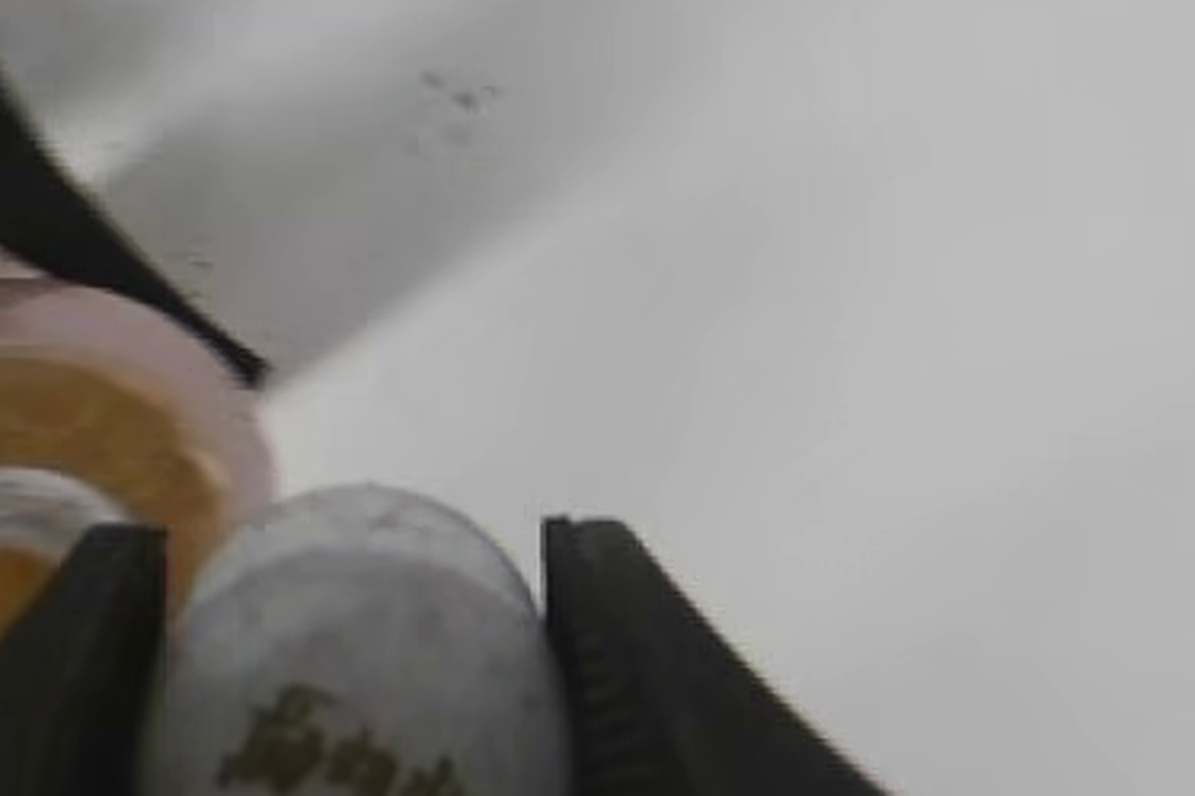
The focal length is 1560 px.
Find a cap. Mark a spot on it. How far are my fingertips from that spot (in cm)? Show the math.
Where the fingertips would meet: at (360, 639), depth ~ 12.1 cm
Cap: at (353, 733), depth ~ 10.1 cm
Ahead = object depth - fingertip depth = 10.1 - 12.1 = -2.0 cm
Right of the fingertips ~ 0.0 cm
Down from the fingertips ~ 0.2 cm
Total distance = sqrt(ahead**2 + right**2 + down**2) = sqrt((-2.0)**2 + 0.0**2 + 0.2**2) = 2.0 cm
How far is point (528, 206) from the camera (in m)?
0.37
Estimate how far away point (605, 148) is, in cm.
36.7
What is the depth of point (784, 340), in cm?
37.8
